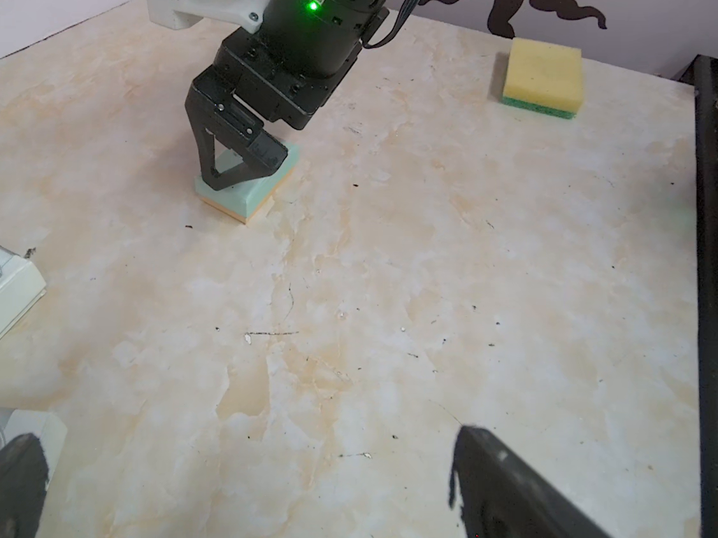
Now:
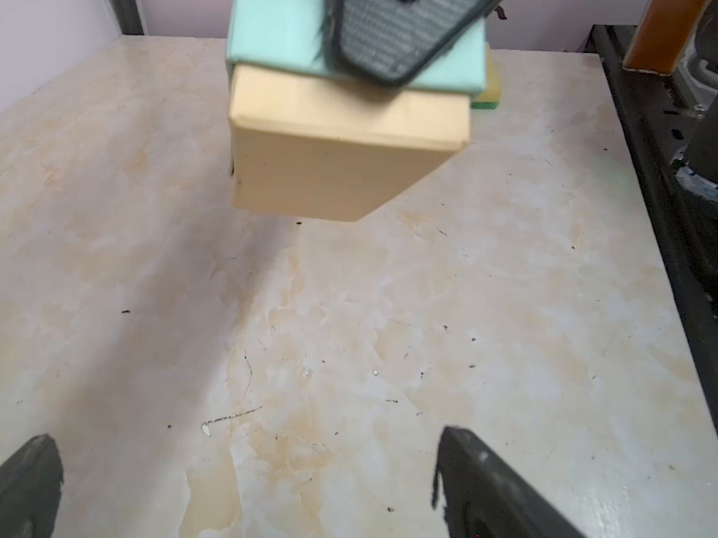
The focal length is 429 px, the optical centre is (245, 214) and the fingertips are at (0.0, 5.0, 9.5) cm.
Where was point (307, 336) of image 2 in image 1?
[347, 285]
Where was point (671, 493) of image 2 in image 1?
[644, 486]
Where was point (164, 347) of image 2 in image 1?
[219, 264]
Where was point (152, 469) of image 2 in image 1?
[199, 357]
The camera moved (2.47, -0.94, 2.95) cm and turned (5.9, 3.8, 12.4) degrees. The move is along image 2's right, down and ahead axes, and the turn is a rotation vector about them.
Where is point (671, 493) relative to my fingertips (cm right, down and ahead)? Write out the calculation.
Match in image 1: (644, 486)
Lens distortion: small
Corrected for the turn = (644, 486) rotated by (-5.9, -3.8, -12.4) degrees = (668, 440)
Parallax in y = 440 - 493 = -53 px
Pixels from centre = 440 - 214 = 226 px
Depth = (focal length * move down - pixels from centre * move ahead) / parallax = (429 * (-0.94) - 226 * 2.95) / (-53) = (-403.26 - 666.7) / (-53) = -1069.96 / (-53) = 20.2 cm
Right of the camera: about 20.1 cm
Down from the camera: about 12.4 cm
Offset = (right, down, depth) - fingertips = (20.1, 12.4, 20.2) - (0.0, 5.0, 9.5) = (20.1, 7.4, 10.7) cm
Is that point where the fingertips would close? no
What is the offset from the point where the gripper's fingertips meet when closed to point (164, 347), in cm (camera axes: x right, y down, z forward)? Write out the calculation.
Match in image 1: (219, 264)
Lens distortion: small
Corrected for the turn = (219, 264) rotated by (-5.9, -3.8, -12.4) degrees = (206, 317)
Parallax in x = 206 - 164 = 42 px
Pixels from centre = 206 - 245 = -39 px
Depth = (focal length * move right - pixels from centre * move ahead) / parallax = (429 * 2.47 - (-39) * 2.95) / 42 = (1059.63 - (-115.05)) / 42 = 1174.68 / 42 = 28.0 cm
Right of the camera: about -5.3 cm
Down from the camera: about 8.2 cm
Offset = (right, down, depth) - fingertips = (-5.3, 8.2, 28.0) - (0.0, 5.0, 9.5) = (-5.3, 3.2, 18.5) cm
Is that point where the fingertips would close? no
